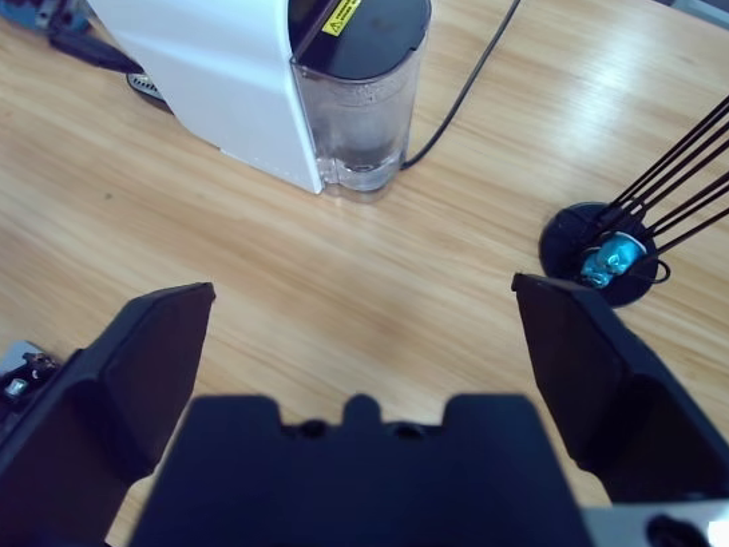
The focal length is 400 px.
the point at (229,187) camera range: 438 mm
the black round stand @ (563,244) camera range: 395 mm
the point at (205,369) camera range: 375 mm
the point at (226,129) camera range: 398 mm
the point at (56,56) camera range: 505 mm
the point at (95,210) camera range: 434 mm
